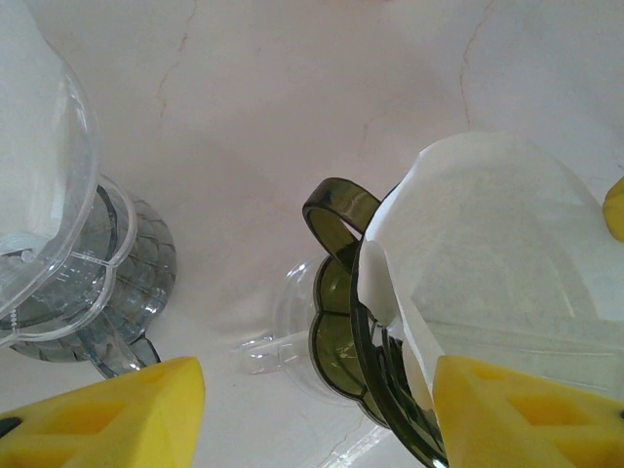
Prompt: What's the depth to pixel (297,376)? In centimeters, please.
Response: 26.5 centimeters.

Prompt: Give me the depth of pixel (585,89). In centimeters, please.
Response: 40.4 centimeters.

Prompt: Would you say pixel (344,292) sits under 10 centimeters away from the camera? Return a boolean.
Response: False

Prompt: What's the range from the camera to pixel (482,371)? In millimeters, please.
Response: 81 millimeters.

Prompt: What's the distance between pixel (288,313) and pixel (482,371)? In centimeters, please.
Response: 20.2 centimeters.

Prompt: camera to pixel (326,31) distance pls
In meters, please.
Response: 0.344 meters.

